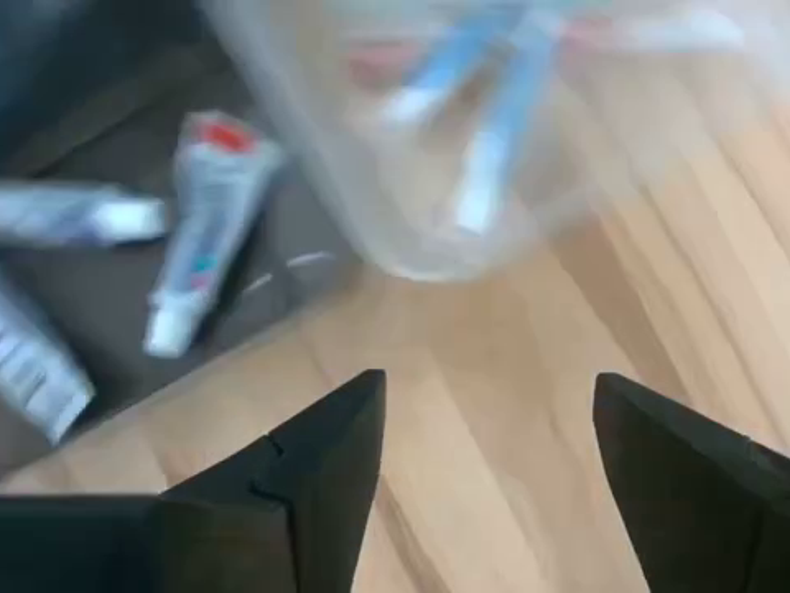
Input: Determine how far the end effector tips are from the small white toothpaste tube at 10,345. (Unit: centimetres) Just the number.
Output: 23.9
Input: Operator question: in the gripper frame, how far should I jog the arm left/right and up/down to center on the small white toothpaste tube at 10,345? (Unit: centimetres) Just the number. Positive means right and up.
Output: [-20.5, -4.4]
